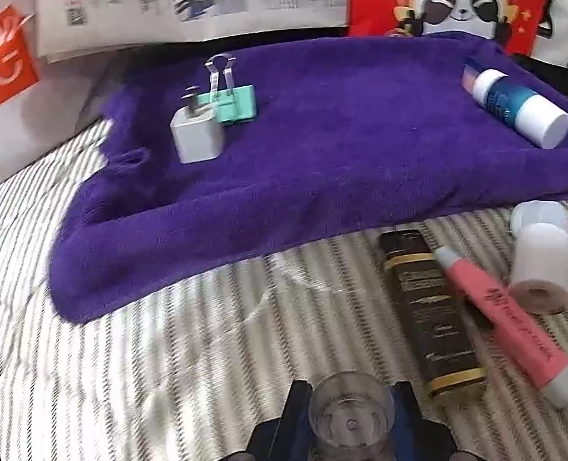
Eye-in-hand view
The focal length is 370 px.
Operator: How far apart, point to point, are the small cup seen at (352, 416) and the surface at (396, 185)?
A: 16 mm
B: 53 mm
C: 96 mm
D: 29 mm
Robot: C
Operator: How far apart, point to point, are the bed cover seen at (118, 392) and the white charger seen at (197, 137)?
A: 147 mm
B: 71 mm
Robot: A
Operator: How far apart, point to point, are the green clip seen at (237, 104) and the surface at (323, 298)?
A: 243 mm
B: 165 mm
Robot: B
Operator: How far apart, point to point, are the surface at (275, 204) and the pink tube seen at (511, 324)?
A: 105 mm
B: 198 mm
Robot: A
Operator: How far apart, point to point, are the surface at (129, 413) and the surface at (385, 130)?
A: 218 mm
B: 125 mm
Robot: A
